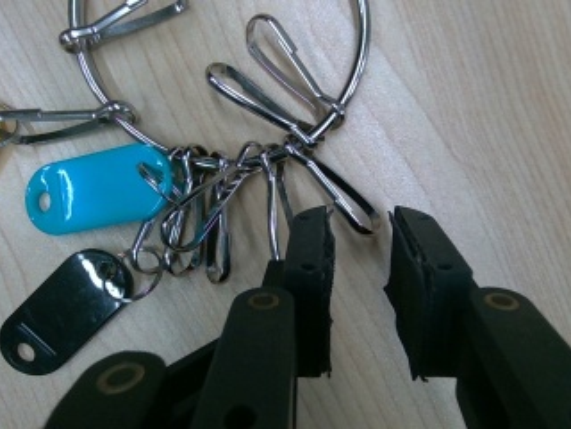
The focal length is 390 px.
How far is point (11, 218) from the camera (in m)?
0.116
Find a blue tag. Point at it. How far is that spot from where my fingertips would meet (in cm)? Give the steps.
Where the fingertips would meet: at (358, 244), depth ≈ 11.2 cm
Blue tag: at (90, 192), depth ≈ 11.0 cm
Forward = object depth − fingertip depth = 11.0 − 11.2 = -0.2 cm
Right of the fingertips ≈ -7.7 cm
Down from the fingertips ≈ -1.5 cm
Straight-line distance = √(forward² + right² + down²) = √((-0.2)² + (-7.7)² + (-1.5)²) = 7.8 cm
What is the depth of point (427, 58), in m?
0.117
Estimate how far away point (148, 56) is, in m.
0.114
